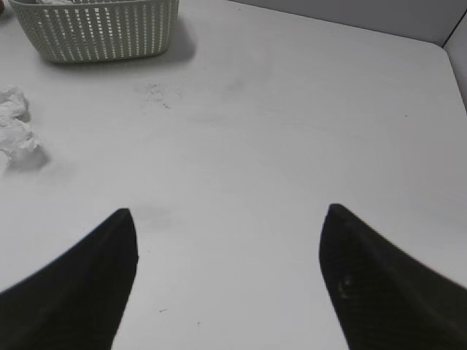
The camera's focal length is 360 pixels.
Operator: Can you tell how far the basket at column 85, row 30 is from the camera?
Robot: 0.440 meters
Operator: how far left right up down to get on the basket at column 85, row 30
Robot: 0.171 meters to the left, then 0.036 meters up
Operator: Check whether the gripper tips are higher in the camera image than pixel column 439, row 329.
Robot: yes
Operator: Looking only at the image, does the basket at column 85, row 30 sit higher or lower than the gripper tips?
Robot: higher
